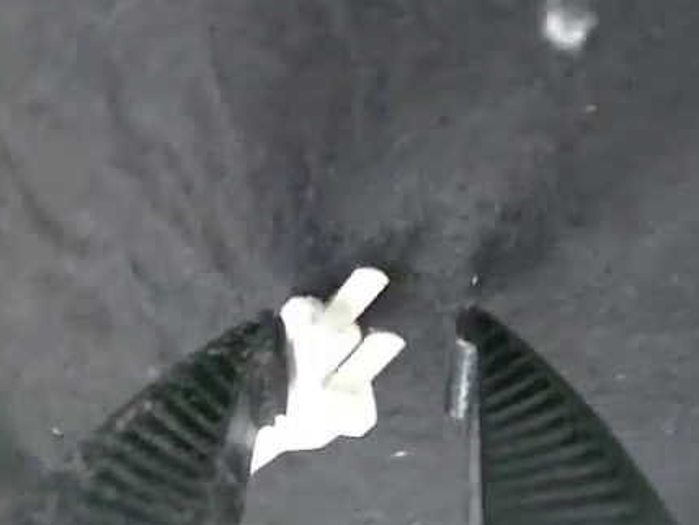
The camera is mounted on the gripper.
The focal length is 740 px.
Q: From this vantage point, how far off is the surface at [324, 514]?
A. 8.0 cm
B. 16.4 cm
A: B. 16.4 cm
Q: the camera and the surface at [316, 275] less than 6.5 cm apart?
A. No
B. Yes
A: A. No
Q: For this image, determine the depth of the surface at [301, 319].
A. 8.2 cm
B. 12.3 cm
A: B. 12.3 cm
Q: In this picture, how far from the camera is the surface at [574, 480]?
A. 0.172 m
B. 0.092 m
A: B. 0.092 m
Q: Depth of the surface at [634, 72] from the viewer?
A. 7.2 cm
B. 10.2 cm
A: B. 10.2 cm
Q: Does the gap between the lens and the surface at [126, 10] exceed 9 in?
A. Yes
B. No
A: B. No
